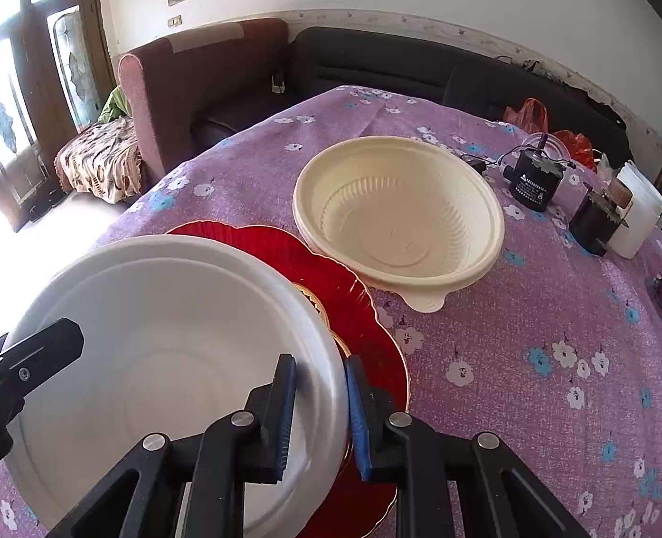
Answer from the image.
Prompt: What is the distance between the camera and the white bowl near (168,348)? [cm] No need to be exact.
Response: Somewhere near 13 cm.

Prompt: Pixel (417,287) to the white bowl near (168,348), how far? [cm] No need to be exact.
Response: Straight line: 13 cm.

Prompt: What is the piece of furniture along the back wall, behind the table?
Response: A sofa

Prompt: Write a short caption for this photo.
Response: A robot gripper reaches over dishes on a floral tablecloth.

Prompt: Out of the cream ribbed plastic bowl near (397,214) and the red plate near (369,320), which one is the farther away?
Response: I think the cream ribbed plastic bowl.

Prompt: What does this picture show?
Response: A black gripper is at a table with a purple flowered cloth, where several dishes and some small items are set out, with a sofa behind.

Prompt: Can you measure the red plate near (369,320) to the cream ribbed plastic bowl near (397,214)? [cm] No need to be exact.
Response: About 13 cm, straight-line.

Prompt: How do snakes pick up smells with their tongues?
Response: They flick their tongues to collect scent particles and carry them to a sensing organ in the roof of the mouth.

